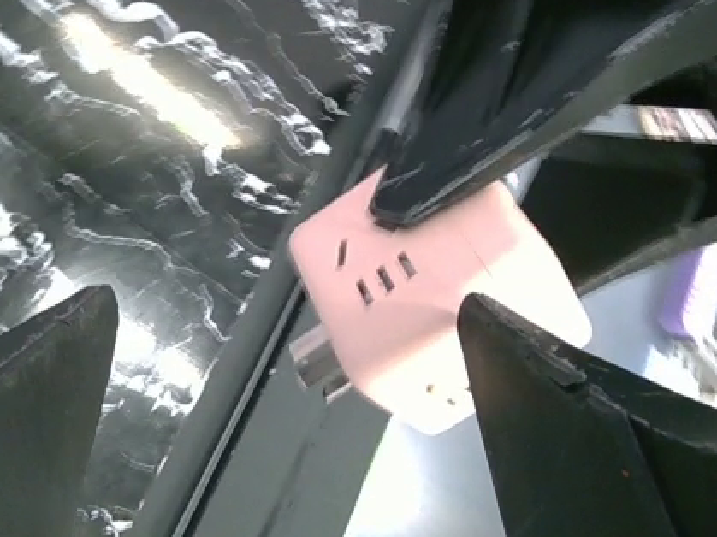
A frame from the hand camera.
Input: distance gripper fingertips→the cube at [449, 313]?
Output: About 3.9 centimeters.
